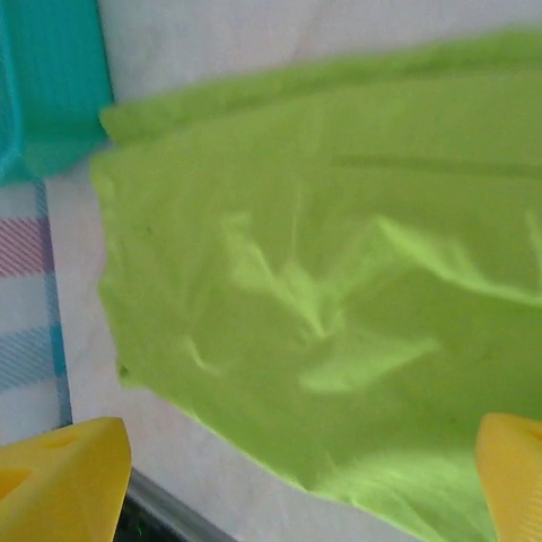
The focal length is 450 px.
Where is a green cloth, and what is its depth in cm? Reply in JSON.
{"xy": [390, 271], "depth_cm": 22.9}
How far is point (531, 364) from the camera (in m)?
0.189
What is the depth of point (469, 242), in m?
0.200
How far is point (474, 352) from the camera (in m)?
0.200
